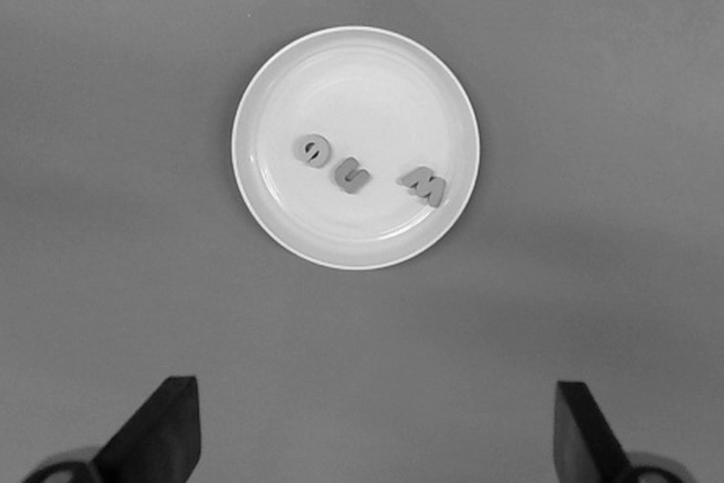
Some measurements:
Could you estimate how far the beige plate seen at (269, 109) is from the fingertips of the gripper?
36.4 cm.
